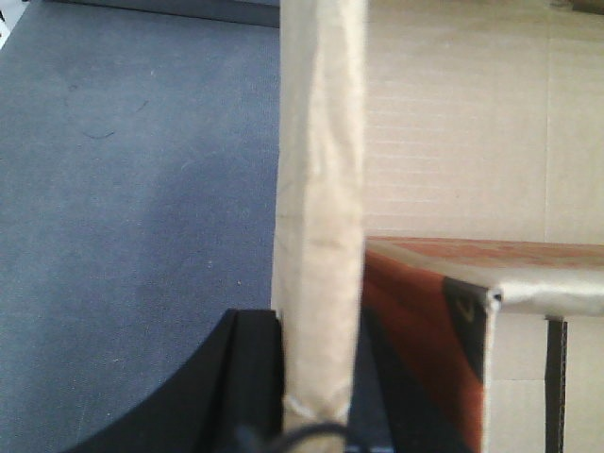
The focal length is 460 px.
The photo places the surface at column 584, row 334 at a depth of 0.268 meters.
Between the surface at column 520, row 200 and the reddish-brown smaller box near column 426, row 310, the greater distance from the camera belongs to the surface at column 520, row 200.
The range from the camera to the surface at column 386, row 237 is 0.260 meters.
Going straight from the surface at column 146, row 84 to the surface at column 139, row 236 covers 0.248 meters.
